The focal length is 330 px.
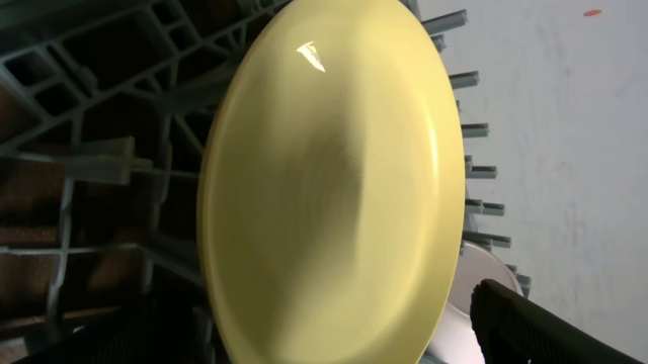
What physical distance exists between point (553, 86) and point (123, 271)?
1.401 feet

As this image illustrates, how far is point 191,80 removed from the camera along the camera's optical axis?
0.587 ft

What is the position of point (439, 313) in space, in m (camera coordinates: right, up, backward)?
(0.066, -0.077, -0.191)

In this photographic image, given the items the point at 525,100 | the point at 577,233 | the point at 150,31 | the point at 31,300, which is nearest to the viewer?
the point at 31,300

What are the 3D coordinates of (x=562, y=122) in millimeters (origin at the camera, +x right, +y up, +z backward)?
(272, 69, -375)

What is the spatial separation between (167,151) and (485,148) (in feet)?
1.34

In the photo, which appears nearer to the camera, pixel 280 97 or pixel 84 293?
pixel 280 97

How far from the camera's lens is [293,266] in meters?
0.14

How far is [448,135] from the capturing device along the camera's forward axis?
19.9 centimetres

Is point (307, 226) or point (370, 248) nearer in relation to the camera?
point (307, 226)

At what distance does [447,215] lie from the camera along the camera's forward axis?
8.22 inches

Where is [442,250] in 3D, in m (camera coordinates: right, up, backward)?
(0.073, -0.043, -0.207)

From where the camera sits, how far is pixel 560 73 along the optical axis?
0.34 meters

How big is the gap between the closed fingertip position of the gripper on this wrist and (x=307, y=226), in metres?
0.05

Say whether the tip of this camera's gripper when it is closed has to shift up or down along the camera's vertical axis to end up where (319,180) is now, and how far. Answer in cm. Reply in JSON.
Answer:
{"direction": "up", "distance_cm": 3.5}

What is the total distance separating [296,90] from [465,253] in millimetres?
255

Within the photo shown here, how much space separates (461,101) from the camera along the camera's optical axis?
422mm

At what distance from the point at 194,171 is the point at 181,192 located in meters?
0.01

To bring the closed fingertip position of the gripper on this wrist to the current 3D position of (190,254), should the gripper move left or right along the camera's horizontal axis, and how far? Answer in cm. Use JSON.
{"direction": "left", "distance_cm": 5.9}

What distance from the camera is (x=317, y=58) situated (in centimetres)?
13.7

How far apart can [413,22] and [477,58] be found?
0.27m

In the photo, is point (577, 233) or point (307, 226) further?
point (577, 233)

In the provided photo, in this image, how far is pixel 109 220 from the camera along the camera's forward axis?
6.30 inches

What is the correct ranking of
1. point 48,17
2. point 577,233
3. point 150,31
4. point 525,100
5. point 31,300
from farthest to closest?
point 577,233 → point 525,100 → point 150,31 → point 31,300 → point 48,17

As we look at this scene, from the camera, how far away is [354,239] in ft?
0.55

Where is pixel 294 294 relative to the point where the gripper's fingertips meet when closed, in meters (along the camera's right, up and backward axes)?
(-0.013, -0.015, -0.046)

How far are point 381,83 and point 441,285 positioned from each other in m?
0.12
